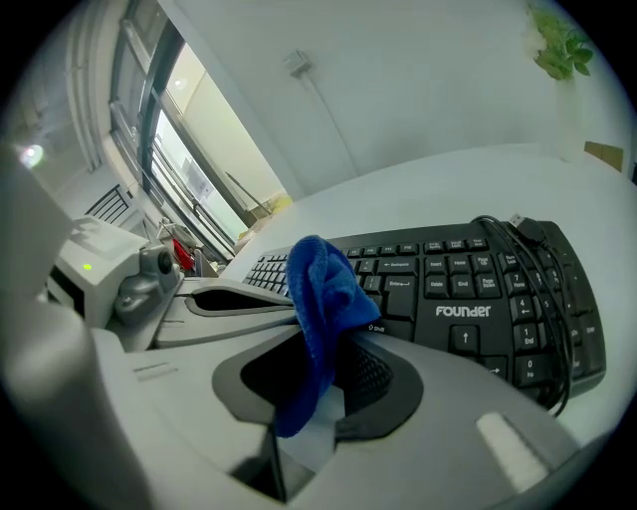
- quick check: the spot at (375, 347) or the spot at (403, 291) closer to cam?
- The spot at (375, 347)
- Looking at this photo, is the spot at (189, 271) or the spot at (300, 162) farther from where the picture was taken?
- The spot at (189, 271)
- How far is it from the spot at (300, 162) over to the spot at (375, 347)?
- 739 mm
